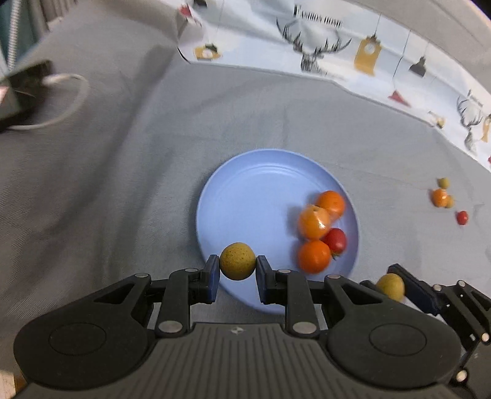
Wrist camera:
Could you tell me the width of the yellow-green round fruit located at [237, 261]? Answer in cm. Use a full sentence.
The yellow-green round fruit located at [237, 261] is roughly 2.1 centimetres across.
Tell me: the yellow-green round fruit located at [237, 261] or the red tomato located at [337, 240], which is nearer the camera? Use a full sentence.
In the comparison between the yellow-green round fruit located at [237, 261] and the red tomato located at [337, 240], the closer to the camera is the yellow-green round fruit.
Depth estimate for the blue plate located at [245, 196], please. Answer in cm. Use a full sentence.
In this image, the depth of the blue plate located at [245, 196] is roughly 27.2 centimetres.
